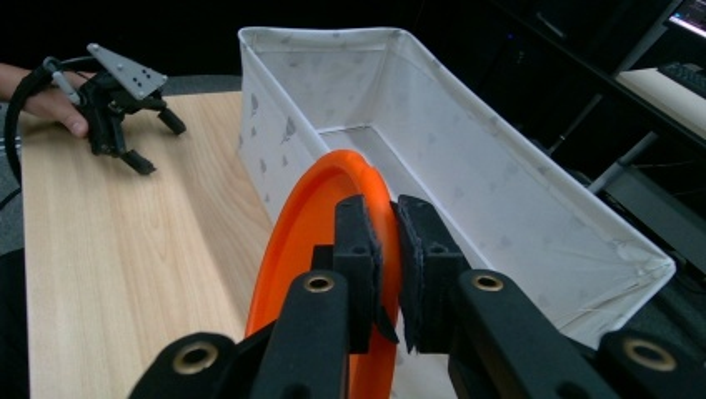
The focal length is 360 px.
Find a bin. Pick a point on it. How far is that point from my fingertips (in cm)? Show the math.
Where the fingertips would meet: at (381, 220), depth ≈ 11.2 cm
Bin: at (515, 192), depth ≈ 48.2 cm
Ahead = object depth - fingertip depth = 48.2 - 11.2 = 37.0 cm
Right of the fingertips ≈ 20.8 cm
Down from the fingertips ≈ -1.6 cm
Distance = sqrt(ahead^2 + right^2 + down^2) = sqrt(37.0^2 + 20.8^2 + (-1.6)^2) = 42.5 cm
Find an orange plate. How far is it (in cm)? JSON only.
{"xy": [293, 241], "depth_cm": 22.2}
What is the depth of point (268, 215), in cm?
49.1
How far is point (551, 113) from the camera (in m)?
1.95
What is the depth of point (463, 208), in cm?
56.2
